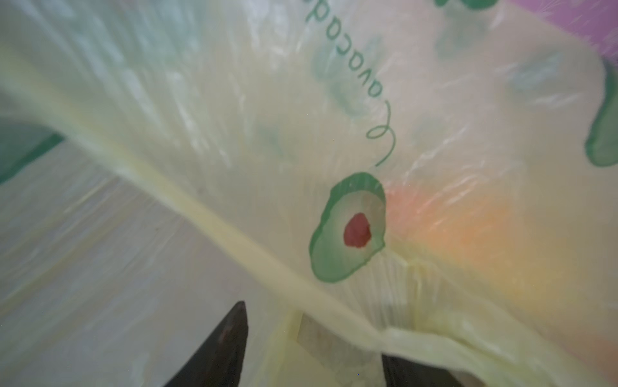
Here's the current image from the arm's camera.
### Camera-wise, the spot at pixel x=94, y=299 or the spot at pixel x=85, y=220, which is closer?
spot at pixel x=94, y=299

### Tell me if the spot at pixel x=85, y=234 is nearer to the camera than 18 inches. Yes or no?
Yes

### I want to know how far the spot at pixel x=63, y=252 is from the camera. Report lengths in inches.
8.2

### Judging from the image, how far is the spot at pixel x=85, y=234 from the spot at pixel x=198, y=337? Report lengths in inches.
6.1

